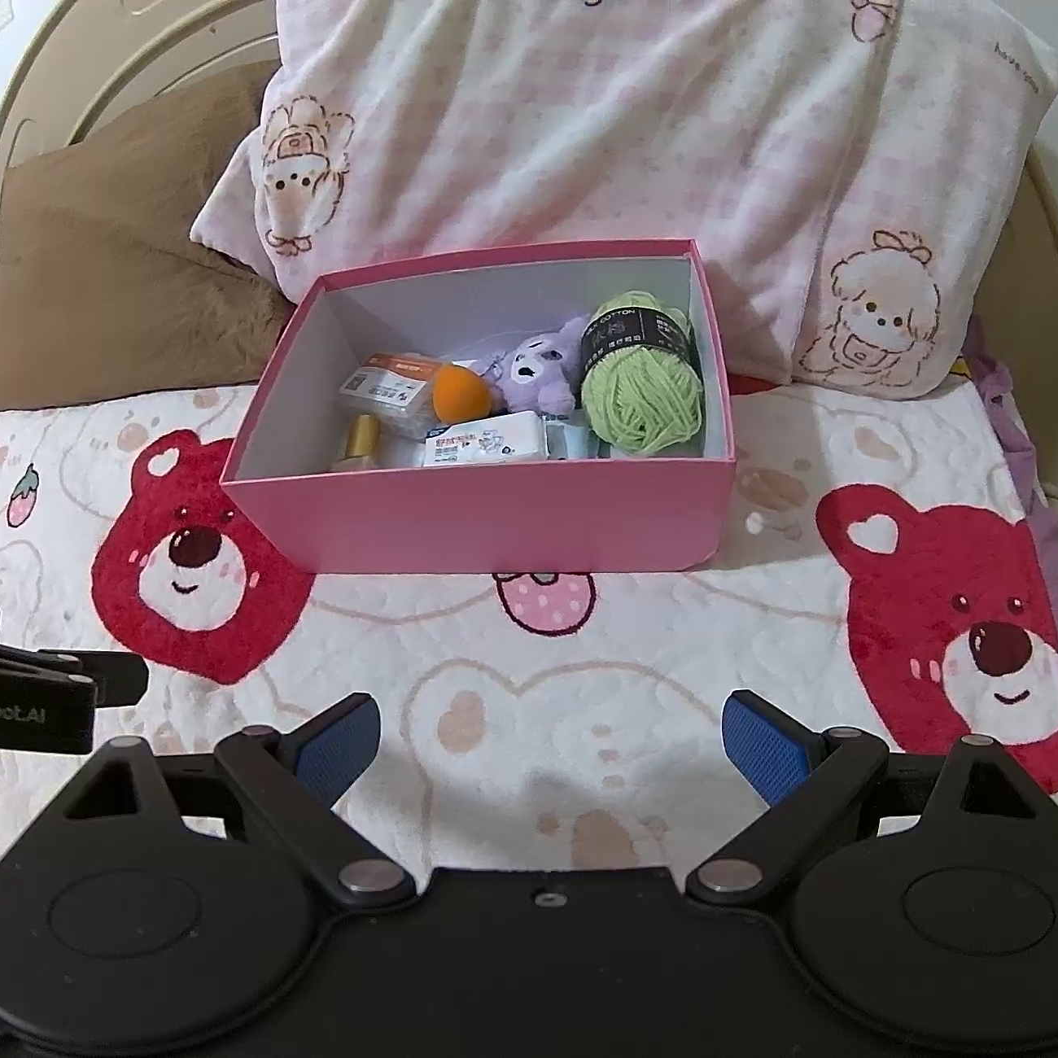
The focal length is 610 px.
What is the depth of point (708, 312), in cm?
34.2
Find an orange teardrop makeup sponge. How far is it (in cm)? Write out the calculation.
Pixel: (460, 395)
Edge pixels: (432, 394), (491, 394)
Apparent size = 491 − 432 = 59 px
Real size ≈ 4.1 cm
Distance = focal length × real size / apparent size = 610 × 4.1 / 59 = 42.4 cm
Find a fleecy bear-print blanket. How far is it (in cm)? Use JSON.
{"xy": [880, 585], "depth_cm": 34.5}
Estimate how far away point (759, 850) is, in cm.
6.0
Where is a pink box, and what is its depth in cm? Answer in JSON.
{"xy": [559, 516], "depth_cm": 32.5}
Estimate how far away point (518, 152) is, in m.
0.375
